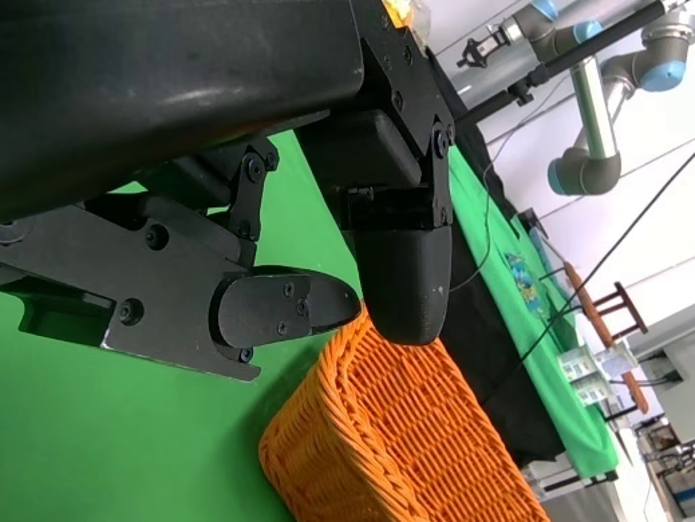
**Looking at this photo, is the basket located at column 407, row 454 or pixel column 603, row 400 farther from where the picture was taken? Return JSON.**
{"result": "pixel column 603, row 400"}

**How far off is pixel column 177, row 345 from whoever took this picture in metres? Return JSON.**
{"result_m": 0.097}

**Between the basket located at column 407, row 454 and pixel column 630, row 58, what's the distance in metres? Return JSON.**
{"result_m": 1.438}

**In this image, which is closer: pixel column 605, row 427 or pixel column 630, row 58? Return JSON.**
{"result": "pixel column 605, row 427"}

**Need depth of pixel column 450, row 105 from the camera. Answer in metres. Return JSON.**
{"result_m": 1.188}

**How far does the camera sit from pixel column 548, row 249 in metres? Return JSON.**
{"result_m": 1.573}

